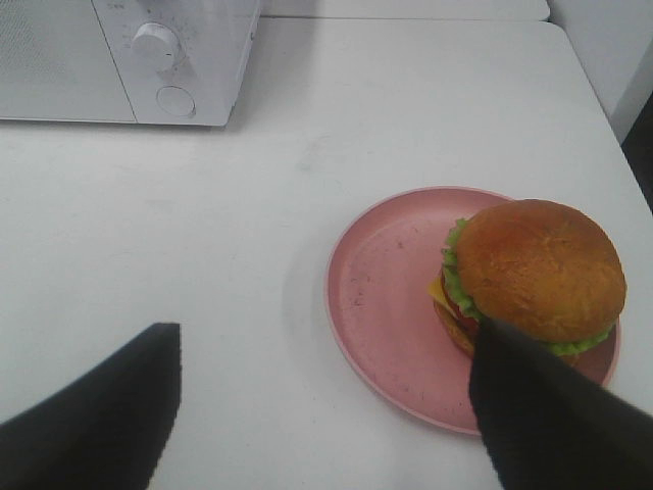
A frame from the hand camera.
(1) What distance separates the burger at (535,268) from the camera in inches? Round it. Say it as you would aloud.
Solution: Twelve inches
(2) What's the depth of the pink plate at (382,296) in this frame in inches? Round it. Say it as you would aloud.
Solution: Sixteen inches
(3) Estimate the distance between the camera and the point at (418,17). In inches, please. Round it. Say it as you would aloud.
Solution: Twenty-seven inches
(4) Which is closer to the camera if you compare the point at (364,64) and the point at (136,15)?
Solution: The point at (136,15)
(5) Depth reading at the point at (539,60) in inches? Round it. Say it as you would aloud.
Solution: Twenty-four inches
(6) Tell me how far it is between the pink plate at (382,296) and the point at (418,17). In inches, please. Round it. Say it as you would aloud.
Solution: Seventeen inches
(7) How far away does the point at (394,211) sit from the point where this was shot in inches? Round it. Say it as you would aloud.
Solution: Seventeen inches
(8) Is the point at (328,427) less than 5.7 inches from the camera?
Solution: No
